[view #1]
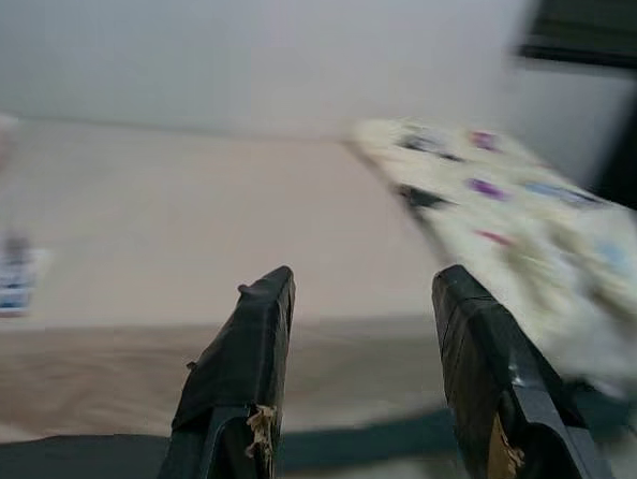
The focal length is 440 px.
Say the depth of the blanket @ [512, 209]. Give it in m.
1.006 m.

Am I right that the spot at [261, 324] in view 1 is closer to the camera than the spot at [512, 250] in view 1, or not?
Yes.

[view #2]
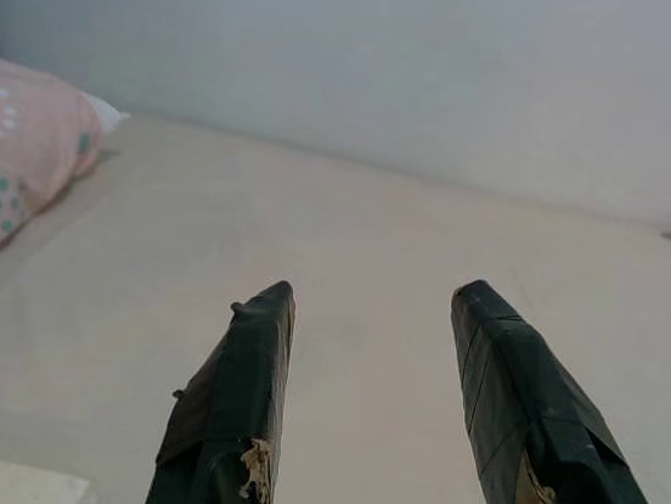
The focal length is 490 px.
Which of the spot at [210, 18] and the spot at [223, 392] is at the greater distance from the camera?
The spot at [210, 18].

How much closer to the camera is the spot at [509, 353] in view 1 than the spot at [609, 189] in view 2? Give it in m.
0.771 m.

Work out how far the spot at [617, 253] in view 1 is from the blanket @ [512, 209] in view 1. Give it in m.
0.251 m.

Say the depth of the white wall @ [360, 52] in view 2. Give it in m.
0.802 m.

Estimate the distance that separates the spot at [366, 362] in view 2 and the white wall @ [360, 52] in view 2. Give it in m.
0.563 m.

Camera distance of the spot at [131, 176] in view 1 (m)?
0.970 m.

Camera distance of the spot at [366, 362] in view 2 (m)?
0.428 m.

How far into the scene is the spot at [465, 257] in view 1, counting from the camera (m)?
0.811 m.

